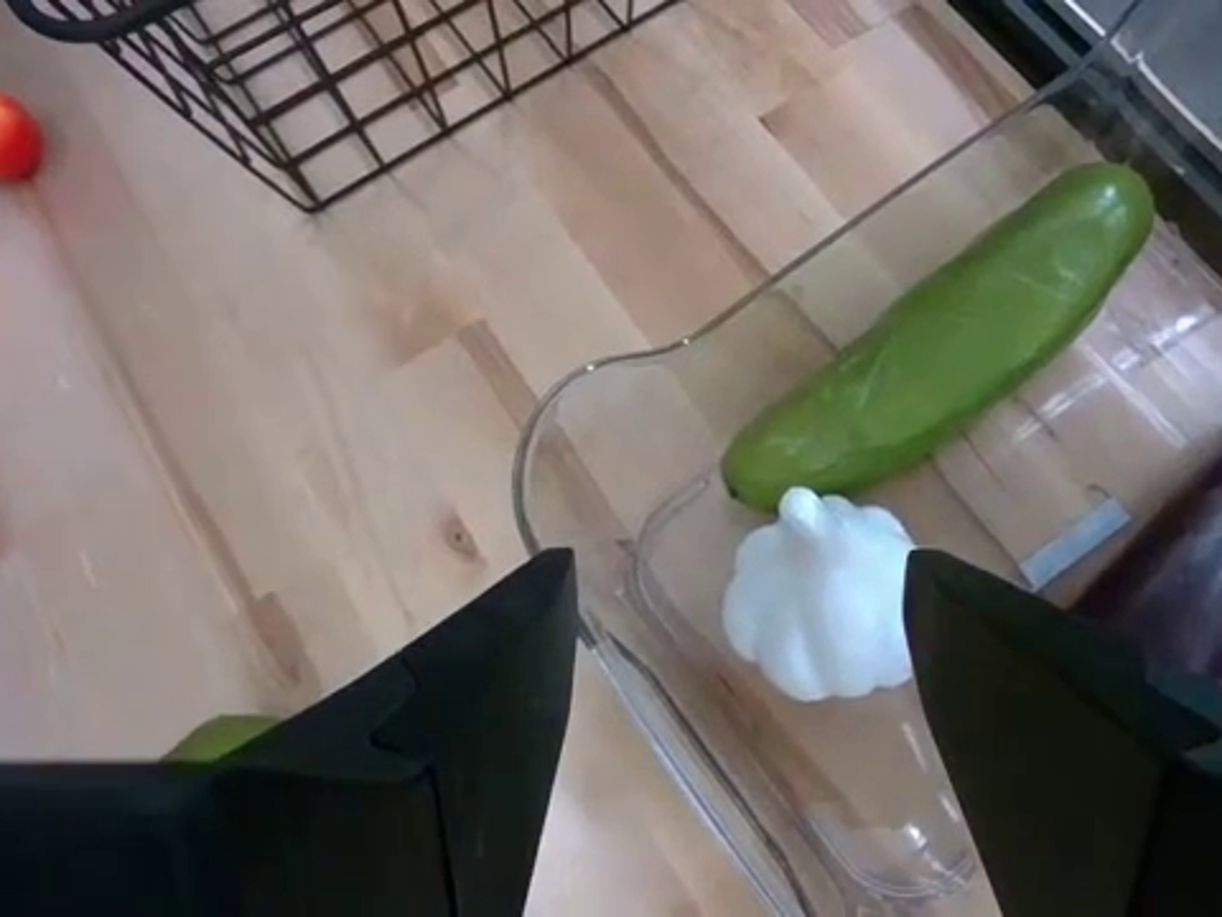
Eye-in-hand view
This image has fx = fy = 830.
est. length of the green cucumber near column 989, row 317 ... 16 cm
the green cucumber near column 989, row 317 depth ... 24 cm
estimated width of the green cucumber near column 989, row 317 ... 4 cm
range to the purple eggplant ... 23 cm
